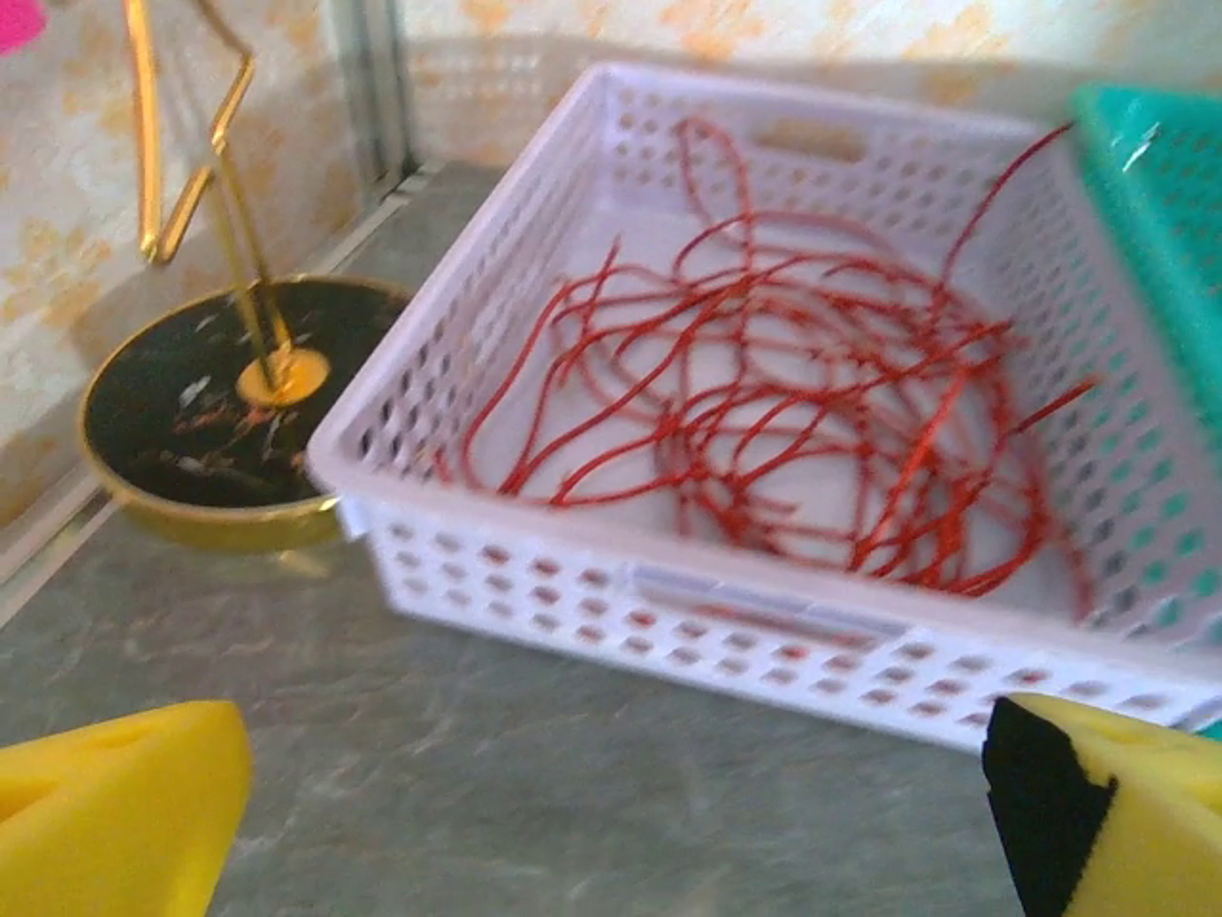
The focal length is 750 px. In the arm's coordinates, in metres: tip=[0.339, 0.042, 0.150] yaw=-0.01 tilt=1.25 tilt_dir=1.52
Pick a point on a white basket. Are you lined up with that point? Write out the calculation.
White basket: at (604, 587)
Going straight down, the gripper lands: below the picture
Error right in the picture ≈ 0.005 m
Error up in the picture ≈ 0.080 m
Picture right, in the arm's axes = (cos(yaw), sin(yaw)) = (cos(-0.01), sin(-0.01)) = (1.000, -0.010)
Picture up, in the arm's axes = (-sin(yaw), cos(yaw)) = (0.010, 1.000)
Move = error right · picture right + error up · picture up = 0.005 · (1.000, -0.010) + 0.080 · (0.010, 1.000) = (0.006, 0.080) m
New position = tip + move = (0.339, 0.042) + (0.006, 0.080) = (0.345, 0.122) m
Length of the move = √(0.006² + 0.080²) = 0.080 m
Lined up (within 0.02 m)? 0.080 ≥ 0.02, so no
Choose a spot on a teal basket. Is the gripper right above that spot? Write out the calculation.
Teal basket: at (1152, 144)
Going straight down, the gripper lands: below the picture
Error right in the picture ≈ 0.284 m
Error up in the picture ≈ 0.346 m
Picture right, in the arm's axes = (cos(yaw), sin(yaw)) = (cos(-0.01), sin(-0.01)) = (1.000, -0.010)
Picture up, in the arm's axes = (-sin(yaw), cos(yaw)) = (0.010, 1.000)
Move = error right · picture right + error up · picture up = 0.284 · (1.000, -0.010) + 0.346 · (0.010, 1.000) = (0.287, 0.343) m
New position = tip + move = (0.339, 0.042) + (0.287, 0.343) = (0.626, 0.385) m
Length of the move = √(0.287² + 0.343²) = 0.447 m
Lined up (within 0.02 m)? 0.447 ≥ 0.02, so no
